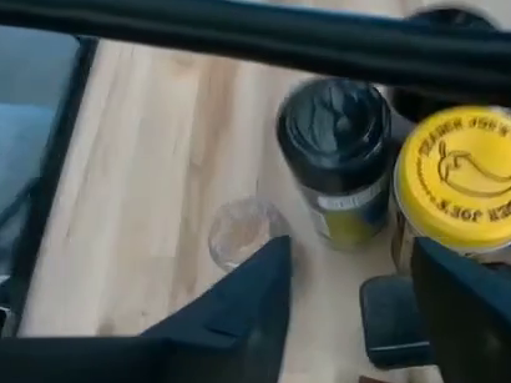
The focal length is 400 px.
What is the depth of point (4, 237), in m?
0.261
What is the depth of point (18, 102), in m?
0.331
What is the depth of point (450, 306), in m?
0.081
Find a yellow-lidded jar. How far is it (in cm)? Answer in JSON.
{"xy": [471, 169], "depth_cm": 13.1}
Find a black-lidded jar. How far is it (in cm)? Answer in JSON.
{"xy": [332, 124], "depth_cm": 15.0}
